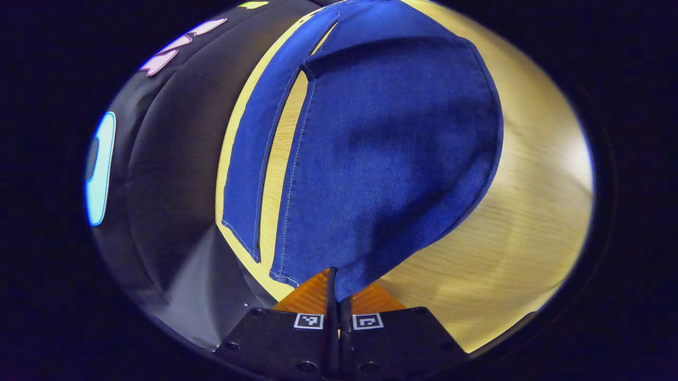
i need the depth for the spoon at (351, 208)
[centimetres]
spoon not found

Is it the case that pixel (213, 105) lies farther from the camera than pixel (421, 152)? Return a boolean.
true

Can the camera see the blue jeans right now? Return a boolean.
true

